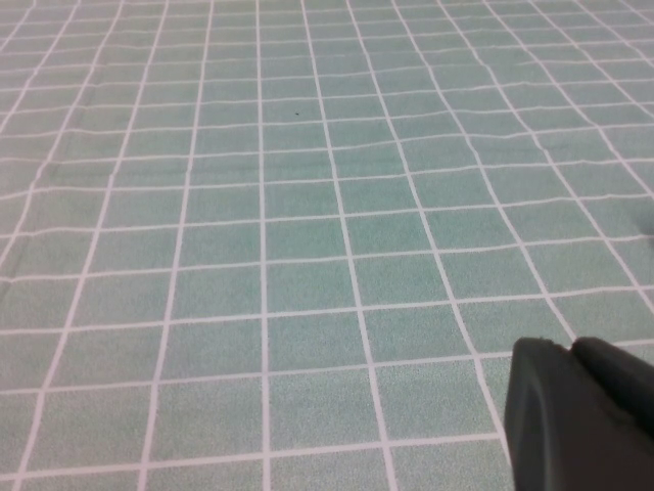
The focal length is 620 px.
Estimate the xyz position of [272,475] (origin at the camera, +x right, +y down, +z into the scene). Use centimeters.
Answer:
(-2.0, 8.2, 23.8)

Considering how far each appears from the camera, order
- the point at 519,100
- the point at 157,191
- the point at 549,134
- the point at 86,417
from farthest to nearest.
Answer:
1. the point at 519,100
2. the point at 549,134
3. the point at 157,191
4. the point at 86,417

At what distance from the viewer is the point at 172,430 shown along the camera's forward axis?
253 mm

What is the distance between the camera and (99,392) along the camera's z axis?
0.27 m

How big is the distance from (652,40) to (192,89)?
41.3 cm

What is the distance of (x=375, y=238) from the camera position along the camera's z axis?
1.141 feet

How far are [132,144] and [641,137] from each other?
0.35 meters

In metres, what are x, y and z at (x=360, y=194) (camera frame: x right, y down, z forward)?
(0.022, -0.040, 0.382)

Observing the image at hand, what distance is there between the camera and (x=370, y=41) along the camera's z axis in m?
0.57

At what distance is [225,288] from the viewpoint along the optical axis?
12.50 inches

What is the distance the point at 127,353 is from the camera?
28.5 cm

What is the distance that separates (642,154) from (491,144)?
0.319ft

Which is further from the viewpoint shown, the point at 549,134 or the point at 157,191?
the point at 549,134

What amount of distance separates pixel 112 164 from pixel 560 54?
38.4 cm

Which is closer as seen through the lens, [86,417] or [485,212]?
[86,417]

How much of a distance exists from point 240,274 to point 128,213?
0.09 metres

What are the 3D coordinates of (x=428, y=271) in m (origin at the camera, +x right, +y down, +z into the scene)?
(0.055, 0.006, 0.326)

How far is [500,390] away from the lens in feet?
0.88

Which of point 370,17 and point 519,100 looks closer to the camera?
point 519,100

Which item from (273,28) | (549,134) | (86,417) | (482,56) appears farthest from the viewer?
(273,28)

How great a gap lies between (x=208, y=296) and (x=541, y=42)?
415 millimetres

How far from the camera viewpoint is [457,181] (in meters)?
0.39

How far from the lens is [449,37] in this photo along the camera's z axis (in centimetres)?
57.6
